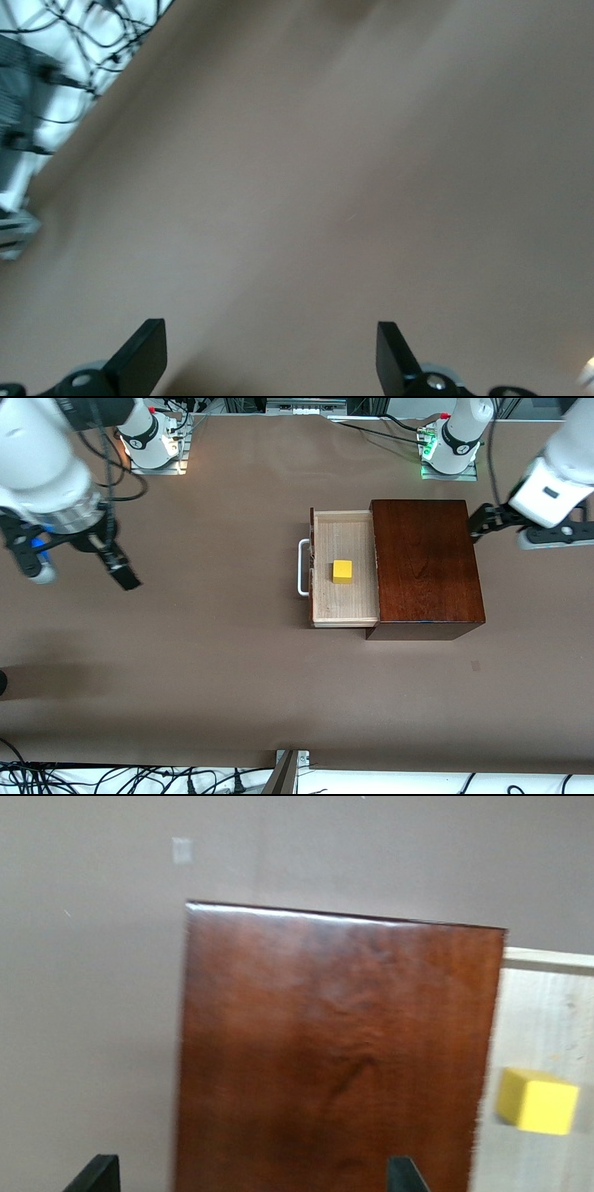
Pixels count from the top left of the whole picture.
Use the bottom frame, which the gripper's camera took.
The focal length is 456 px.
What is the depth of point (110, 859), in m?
0.563
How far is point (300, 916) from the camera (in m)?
0.361
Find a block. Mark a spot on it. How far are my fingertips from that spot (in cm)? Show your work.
Where the fingertips would meet: at (253, 1170), depth ≈ 16.4 cm
Block: at (537, 1101), depth ≈ 42.0 cm
Forward = object depth − fingertip depth = 42.0 − 16.4 = 25.6 cm
Right of the fingertips ≈ 24.7 cm
Down from the fingertips ≈ 3.3 cm
Distance = √(forward² + right² + down²) = √(25.6² + 24.7² + 3.3²) = 35.7 cm
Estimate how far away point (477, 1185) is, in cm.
48.0
